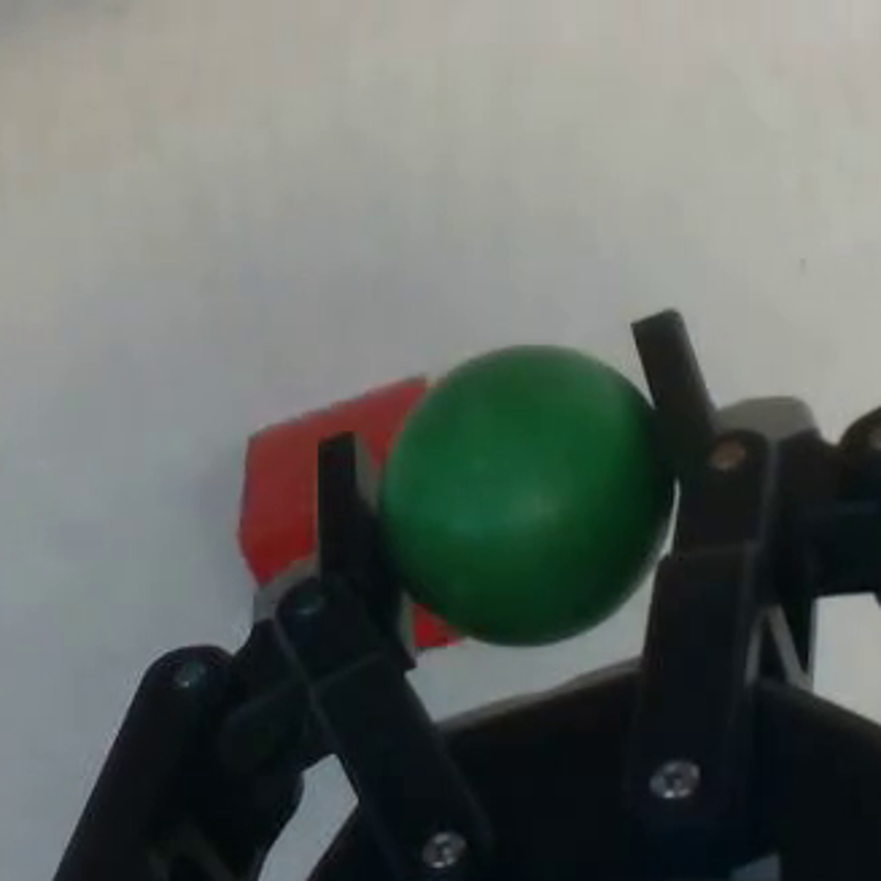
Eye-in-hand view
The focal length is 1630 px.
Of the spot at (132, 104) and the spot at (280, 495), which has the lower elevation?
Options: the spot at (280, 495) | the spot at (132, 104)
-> the spot at (132, 104)
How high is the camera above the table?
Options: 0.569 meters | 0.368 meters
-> 0.368 meters
